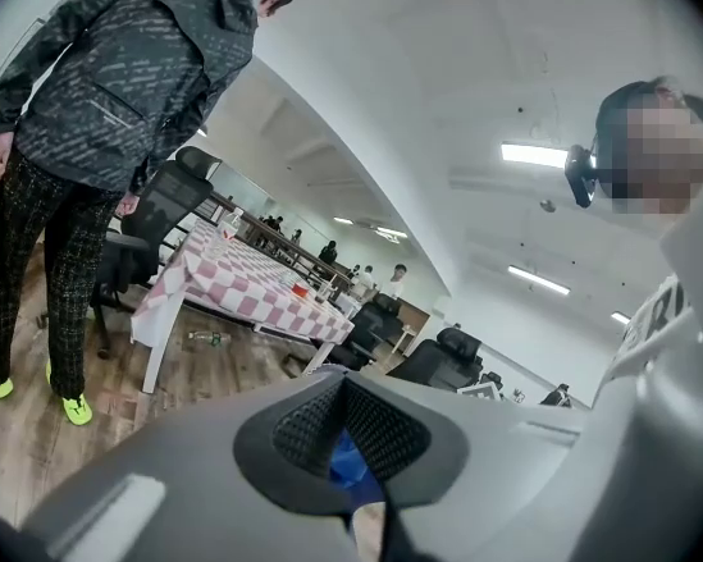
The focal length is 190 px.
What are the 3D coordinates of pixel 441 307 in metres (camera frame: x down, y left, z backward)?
(0.738, -2.451, -5.020)

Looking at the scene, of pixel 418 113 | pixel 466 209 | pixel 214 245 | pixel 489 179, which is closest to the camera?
pixel 214 245

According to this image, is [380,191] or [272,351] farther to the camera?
[380,191]

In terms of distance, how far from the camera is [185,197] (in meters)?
0.777

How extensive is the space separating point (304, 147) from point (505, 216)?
207.73 inches

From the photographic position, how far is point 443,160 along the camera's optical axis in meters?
2.803

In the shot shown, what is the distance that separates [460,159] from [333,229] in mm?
4896

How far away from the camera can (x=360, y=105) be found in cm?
170.2

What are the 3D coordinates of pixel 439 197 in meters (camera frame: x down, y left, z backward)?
(-1.460, -1.563, -3.093)

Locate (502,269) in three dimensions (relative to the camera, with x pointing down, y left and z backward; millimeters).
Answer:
(-278, -3790, -4178)

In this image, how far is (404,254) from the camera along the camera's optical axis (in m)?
5.832

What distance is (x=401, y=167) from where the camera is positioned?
235.5 centimetres

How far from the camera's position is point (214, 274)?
60.3 centimetres

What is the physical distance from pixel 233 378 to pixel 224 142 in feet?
21.509

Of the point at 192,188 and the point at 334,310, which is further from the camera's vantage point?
the point at 334,310

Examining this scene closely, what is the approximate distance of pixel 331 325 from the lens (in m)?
1.102

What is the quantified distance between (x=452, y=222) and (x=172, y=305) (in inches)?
170.12

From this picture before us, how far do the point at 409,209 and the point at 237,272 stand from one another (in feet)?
8.501

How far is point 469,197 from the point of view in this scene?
311.8 cm

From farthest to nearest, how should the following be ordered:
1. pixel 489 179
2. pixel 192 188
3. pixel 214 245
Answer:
1. pixel 489 179
2. pixel 192 188
3. pixel 214 245

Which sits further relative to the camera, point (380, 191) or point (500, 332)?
point (500, 332)

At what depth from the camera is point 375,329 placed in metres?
1.892

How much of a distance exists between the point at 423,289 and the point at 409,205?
3368 mm
